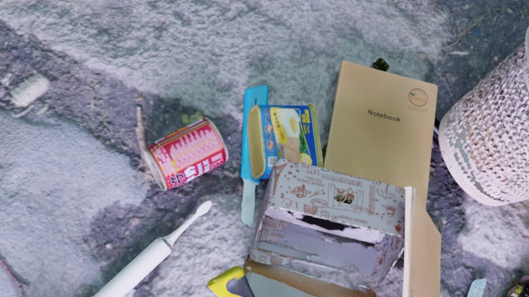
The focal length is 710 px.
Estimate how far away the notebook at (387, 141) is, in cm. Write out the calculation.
Opposite edges: (395, 74), (375, 180)
True size parallel to the image plane ≈ 14.9 cm
Size in pixels = √((395 - 375)² + (180 - 74)²) = 108 px
Depth = focal length × true size / size in pixels = 710 × 14.9 / 108 = 98.0 cm
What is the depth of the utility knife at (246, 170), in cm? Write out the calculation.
Opposite edges: (257, 85), (245, 225)
True size parallel to the image plane ≈ 19.1 cm
Size in pixels = √((257 - 245)² + (225 - 85)²) = 141 px
Depth = focal length × true size / size in pixels = 710 × 19.1 / 141 = 96.2 cm
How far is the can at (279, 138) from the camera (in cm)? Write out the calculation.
Opposite edges: (247, 143), (320, 143)
True size parallel to the image plane ≈ 9.8 cm
Size in pixels = 320 - 247 = 73 px
Depth = focal length × true size / size in pixels = 710 × 9.8 / 73 = 95.3 cm
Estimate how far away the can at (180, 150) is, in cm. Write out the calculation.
Opposite edges: (151, 171), (221, 135)
True size parallel to the image plane ≈ 10.3 cm
Size in pixels = √((221 - 151)² + (171 - 135)²) = 79 px
Depth = focal length × true size / size in pixels = 710 × 10.3 / 79 = 92.6 cm
